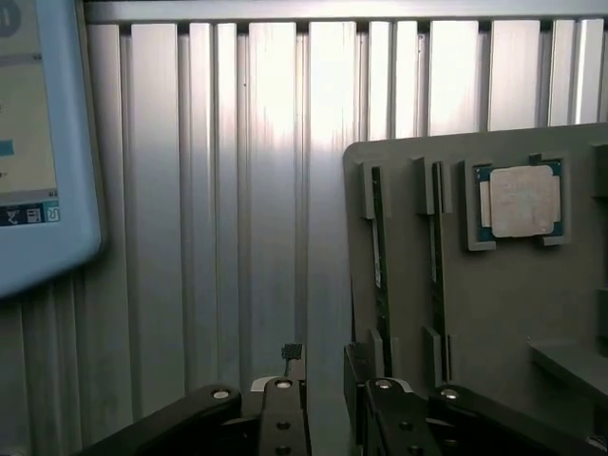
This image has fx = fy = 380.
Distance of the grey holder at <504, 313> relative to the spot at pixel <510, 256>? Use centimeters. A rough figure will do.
Somewhere around 4 cm.

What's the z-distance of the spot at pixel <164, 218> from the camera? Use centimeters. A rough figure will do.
It's about 26 cm away.

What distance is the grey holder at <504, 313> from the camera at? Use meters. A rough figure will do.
0.25 m.

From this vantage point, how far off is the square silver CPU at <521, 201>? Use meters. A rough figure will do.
Its depth is about 0.23 m.

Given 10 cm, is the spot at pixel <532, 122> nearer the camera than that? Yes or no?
No.

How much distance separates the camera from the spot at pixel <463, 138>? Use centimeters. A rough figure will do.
It's about 24 cm away.

